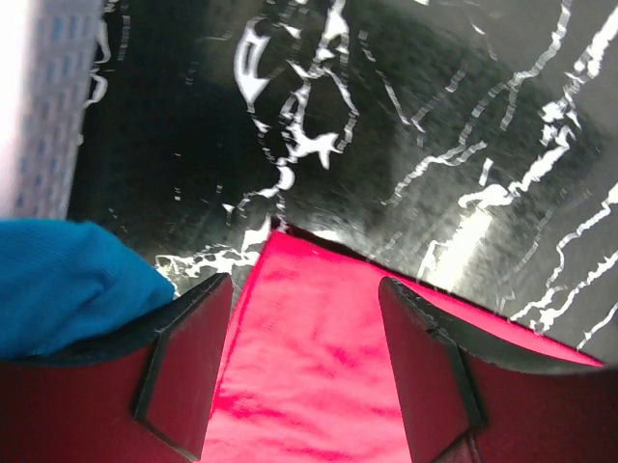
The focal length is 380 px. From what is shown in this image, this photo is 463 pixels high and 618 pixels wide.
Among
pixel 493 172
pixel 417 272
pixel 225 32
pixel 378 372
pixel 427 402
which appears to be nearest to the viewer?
pixel 427 402

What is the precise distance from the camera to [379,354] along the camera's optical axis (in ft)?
0.665

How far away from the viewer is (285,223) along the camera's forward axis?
0.559ft

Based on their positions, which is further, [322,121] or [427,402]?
[322,121]

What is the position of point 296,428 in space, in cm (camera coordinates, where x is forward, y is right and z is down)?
(22.6, -0.8, 11.7)

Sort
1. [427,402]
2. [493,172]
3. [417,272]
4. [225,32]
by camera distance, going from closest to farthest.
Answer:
[427,402]
[225,32]
[493,172]
[417,272]

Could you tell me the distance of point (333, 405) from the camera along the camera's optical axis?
0.218 m

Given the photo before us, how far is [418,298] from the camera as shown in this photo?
117 millimetres

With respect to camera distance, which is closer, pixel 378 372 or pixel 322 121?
pixel 322 121

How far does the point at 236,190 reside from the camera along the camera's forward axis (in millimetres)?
163

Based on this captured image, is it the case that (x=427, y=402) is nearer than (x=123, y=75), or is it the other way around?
(x=427, y=402)

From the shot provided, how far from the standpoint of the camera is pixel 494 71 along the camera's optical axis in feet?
0.476

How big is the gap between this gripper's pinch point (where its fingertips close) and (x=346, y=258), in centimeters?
3.5

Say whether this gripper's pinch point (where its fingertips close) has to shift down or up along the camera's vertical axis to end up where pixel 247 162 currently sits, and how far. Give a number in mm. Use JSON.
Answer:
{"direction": "up", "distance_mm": 50}

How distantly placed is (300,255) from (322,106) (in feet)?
0.219

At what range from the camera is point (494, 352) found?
77 millimetres

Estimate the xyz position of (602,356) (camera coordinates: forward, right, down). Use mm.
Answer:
(209, 164, 68)

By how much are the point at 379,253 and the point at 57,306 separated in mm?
134

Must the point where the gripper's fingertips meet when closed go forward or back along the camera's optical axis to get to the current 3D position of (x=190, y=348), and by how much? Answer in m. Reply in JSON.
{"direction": "back", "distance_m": 0.051}

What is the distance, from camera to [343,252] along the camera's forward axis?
177mm

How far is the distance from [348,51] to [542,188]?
104 millimetres

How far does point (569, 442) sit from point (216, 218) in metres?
0.146

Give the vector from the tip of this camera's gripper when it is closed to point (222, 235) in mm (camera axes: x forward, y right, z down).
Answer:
(23, -38, -19)

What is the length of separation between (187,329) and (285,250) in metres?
0.083

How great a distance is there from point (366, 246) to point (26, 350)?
134 mm

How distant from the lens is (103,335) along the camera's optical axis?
0.268 feet

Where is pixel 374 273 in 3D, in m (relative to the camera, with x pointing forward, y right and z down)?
(0.181, 0.031, 0.018)
